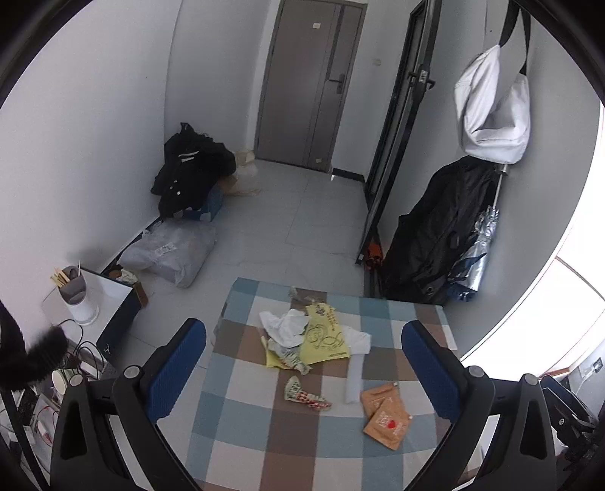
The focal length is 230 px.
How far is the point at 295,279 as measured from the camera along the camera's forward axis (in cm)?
106.8

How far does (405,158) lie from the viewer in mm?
1017

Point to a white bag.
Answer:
(492, 110)

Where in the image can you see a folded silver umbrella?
[475, 255]

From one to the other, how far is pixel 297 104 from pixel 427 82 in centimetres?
170.7

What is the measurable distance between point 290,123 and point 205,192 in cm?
156.0

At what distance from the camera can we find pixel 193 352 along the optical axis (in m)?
0.089

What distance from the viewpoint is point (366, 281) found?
113.3 cm

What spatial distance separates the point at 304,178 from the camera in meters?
2.120

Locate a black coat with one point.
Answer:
[439,230]

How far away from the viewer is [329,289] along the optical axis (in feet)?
3.470

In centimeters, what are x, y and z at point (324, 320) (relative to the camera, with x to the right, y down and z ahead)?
(3.7, 10.2, 36.7)

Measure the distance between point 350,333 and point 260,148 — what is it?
7.987 feet

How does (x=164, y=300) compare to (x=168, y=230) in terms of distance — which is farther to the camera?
(x=168, y=230)

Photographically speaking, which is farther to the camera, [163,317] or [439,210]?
[163,317]

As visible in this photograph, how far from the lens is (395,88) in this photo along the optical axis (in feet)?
4.944

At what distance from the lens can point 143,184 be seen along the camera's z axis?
0.911m

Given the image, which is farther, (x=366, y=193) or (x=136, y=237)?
(x=366, y=193)

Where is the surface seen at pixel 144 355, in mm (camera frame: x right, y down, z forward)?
(-546, 339, 622)

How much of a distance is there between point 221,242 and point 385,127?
1.705 meters

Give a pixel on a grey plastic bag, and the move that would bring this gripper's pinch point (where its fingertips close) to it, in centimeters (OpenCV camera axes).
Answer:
(169,251), offset (-55.1, -6.1, 73.7)
